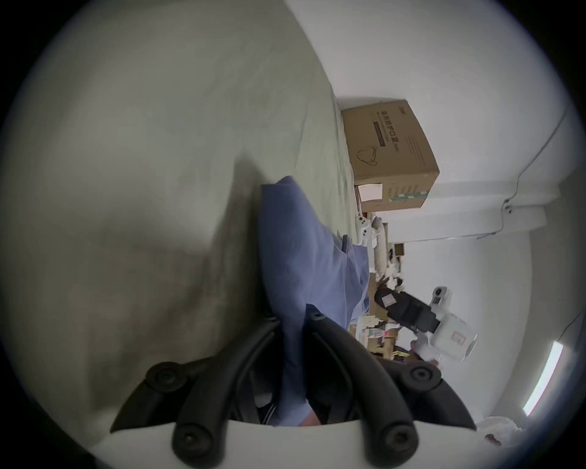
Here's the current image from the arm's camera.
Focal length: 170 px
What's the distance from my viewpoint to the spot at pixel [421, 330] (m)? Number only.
0.198
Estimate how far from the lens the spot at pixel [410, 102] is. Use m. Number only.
0.775
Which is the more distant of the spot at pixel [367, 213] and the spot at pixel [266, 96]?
spot at pixel [367, 213]
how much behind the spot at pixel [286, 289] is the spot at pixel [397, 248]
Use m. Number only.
2.893
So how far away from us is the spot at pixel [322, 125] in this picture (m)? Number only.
0.354
